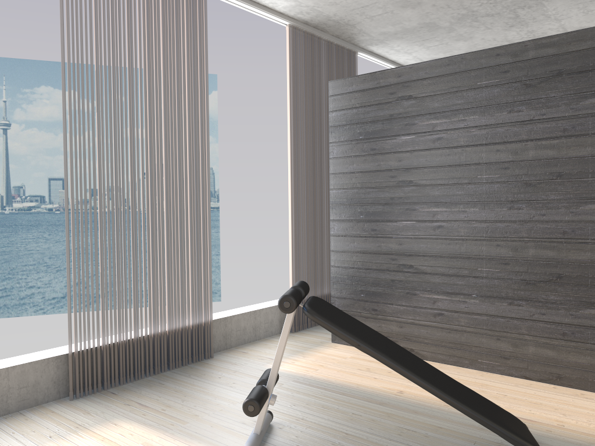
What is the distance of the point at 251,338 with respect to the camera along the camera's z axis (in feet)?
14.1

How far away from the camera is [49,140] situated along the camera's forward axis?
29827mm

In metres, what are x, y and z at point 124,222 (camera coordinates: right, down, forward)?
(-1.10, 0.00, 3.28)

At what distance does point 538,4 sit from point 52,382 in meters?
4.55

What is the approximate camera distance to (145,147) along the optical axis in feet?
11.2

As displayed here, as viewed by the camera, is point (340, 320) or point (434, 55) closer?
point (340, 320)

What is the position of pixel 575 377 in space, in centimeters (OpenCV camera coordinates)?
(168, 93, 311)

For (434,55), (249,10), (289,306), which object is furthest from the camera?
(434,55)

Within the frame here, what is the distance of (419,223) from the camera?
12.2ft

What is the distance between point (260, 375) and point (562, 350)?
190 cm

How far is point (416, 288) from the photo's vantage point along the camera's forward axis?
3750mm

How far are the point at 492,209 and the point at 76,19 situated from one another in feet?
9.30

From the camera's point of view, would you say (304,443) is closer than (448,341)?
Yes

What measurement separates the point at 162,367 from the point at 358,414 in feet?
4.77

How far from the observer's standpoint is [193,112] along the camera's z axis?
374 cm

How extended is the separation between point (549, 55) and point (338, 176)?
1.70 metres

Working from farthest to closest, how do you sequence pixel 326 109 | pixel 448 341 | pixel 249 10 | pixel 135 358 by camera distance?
pixel 326 109 → pixel 249 10 → pixel 448 341 → pixel 135 358

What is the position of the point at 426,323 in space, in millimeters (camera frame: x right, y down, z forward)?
(931, 722, 3711)

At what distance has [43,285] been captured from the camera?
2988cm

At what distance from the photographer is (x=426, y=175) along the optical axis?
12.1 ft

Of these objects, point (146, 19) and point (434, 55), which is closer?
point (146, 19)

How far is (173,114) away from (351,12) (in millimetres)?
1843

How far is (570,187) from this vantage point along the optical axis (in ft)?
10.1
